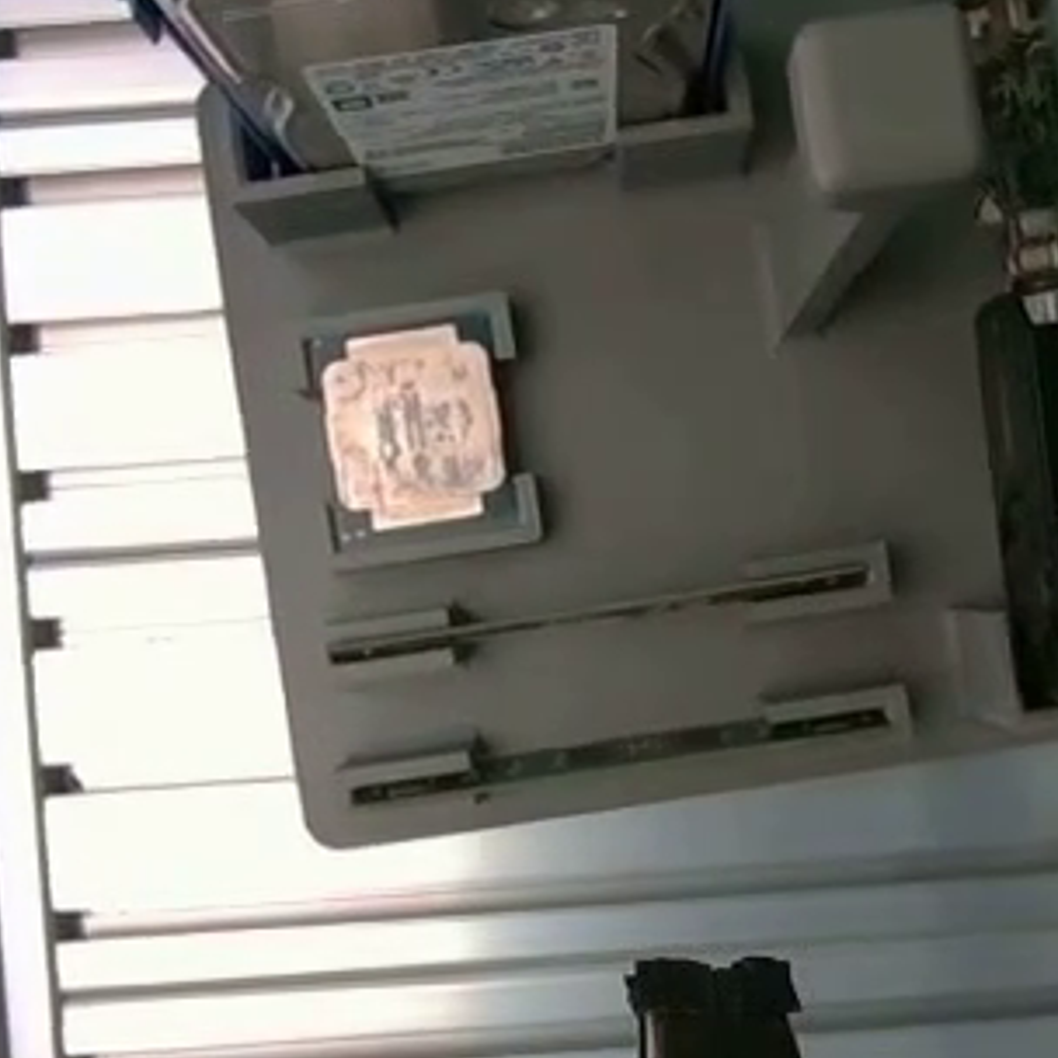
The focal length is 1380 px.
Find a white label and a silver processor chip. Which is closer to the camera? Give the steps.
White label: pixel (457, 60), depth ~ 27.2 cm
Silver processor chip: pixel (415, 426), depth ~ 34.8 cm
Depths: 27.2 < 34.8
Answer: white label
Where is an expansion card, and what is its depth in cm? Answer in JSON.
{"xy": [1049, 443], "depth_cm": 29.2}
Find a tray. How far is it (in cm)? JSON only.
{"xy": [680, 374], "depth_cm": 36.2}
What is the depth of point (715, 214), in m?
0.361
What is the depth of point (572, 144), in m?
0.335
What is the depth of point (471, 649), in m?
0.362
